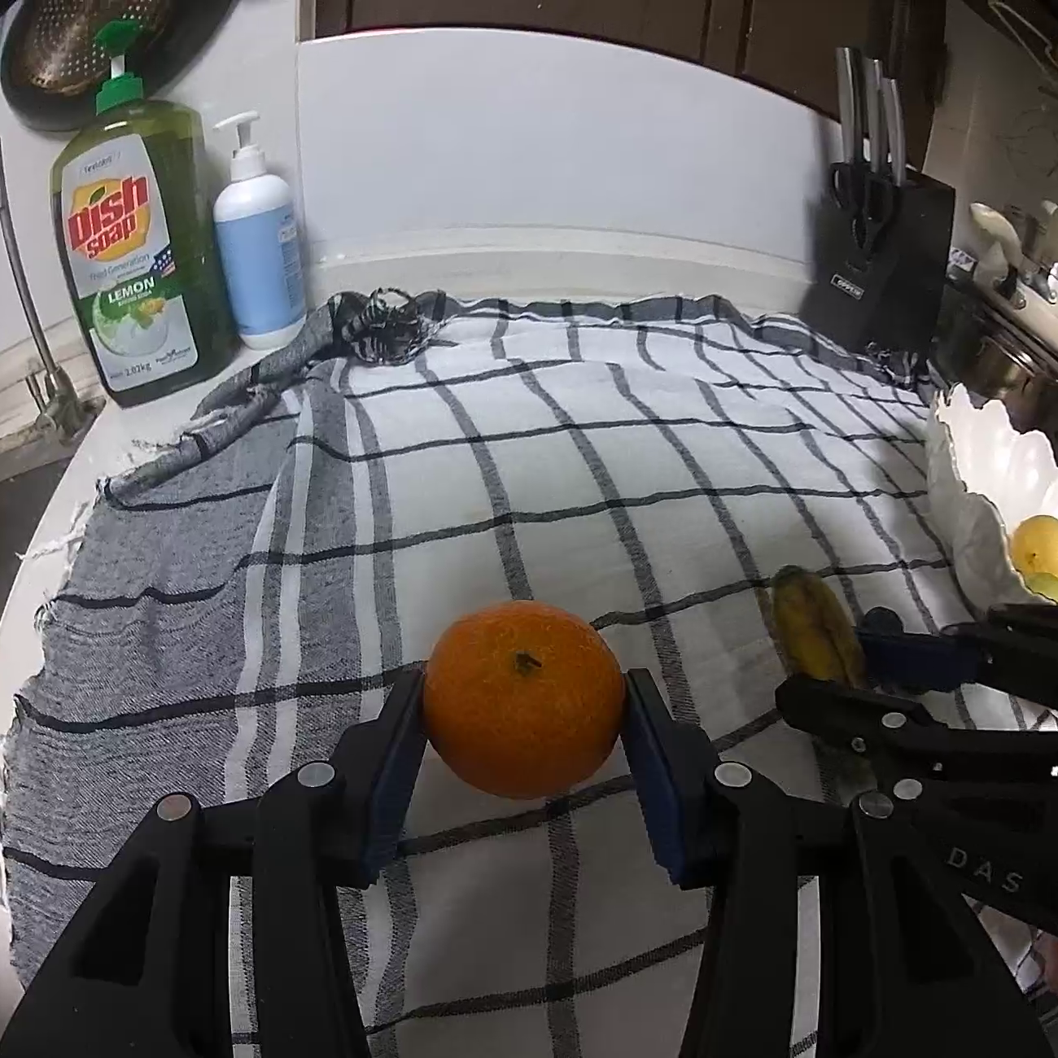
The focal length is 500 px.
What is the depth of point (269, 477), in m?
0.23
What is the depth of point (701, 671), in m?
0.18
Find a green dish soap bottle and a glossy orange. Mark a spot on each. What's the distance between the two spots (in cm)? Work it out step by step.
Green dish soap bottle: at (169, 281), depth ≈ 23.0 cm
Glossy orange: at (522, 681), depth ≈ 9.8 cm
Offset in the image plane ≈ 30.7 cm
Depth offset = 23.0 − 9.8 = 13.2 cm
Total distance = √(offset in the image plane² + depth offset²) = √(30.7² + 13.2²) = 33.4 cm
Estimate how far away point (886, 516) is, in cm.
24.8
